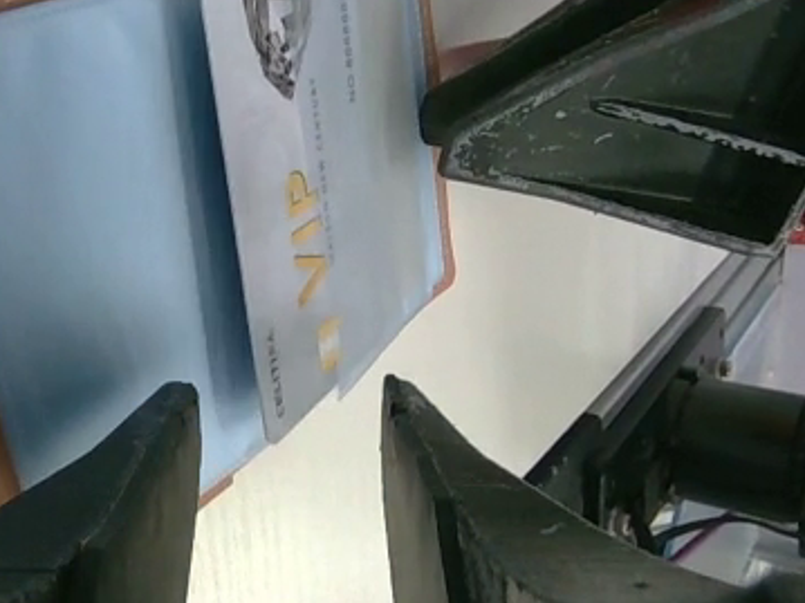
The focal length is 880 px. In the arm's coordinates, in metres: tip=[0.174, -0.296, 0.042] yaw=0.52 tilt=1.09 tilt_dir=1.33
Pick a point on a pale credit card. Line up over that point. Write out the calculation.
Pale credit card: at (274, 25)
Where the gripper would land: (186, 380)
Gap right in the picture ≈ 0.020 m
Gap up in the picture ≈ 0.065 m
Picture right, in the arm's axes = (cos(yaw), sin(yaw)) = (cos(0.52), sin(0.52)) = (0.868, 0.497)
Picture up, in the arm's axes = (-sin(yaw), cos(yaw)) = (-0.497, 0.868)
Move = gap right * picture right + gap up * picture up = 0.020 * (0.868, 0.497) + 0.065 * (-0.497, 0.868) = (-0.015, 0.066) m
New position = tip + move = (0.174, -0.296) + (-0.015, 0.066) = (0.159, -0.230) m
Distance to move = sqrt((-0.015)^2 + 0.066^2) = 0.068 m
Lined up before moving (within 0.02 m)? 0.068 >= 0.02, so no
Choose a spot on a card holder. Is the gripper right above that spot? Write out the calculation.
Card holder: at (34, 265)
Where the gripper would land: (186, 380)
Gap right in the picture ≈ -0.033 m
Gap up in the picture ≈ 0.026 m
Picture right, in the arm's axes = (cos(yaw), sin(yaw)) = (cos(0.52), sin(0.52)) = (0.868, 0.497)
Picture up, in the arm's axes = (-sin(yaw), cos(yaw)) = (-0.497, 0.868)
Move = gap right * picture right + gap up * picture up = -0.033 * (0.868, 0.497) + 0.026 * (-0.497, 0.868) = (-0.042, 0.006) m
New position = tip + move = (0.174, -0.296) + (-0.042, 0.006) = (0.132, -0.290) m
Distance to move = sqrt((-0.042)^2 + 0.006^2) = 0.042 m
Lined up (within 0.02 m)? 0.042 >= 0.02, so no
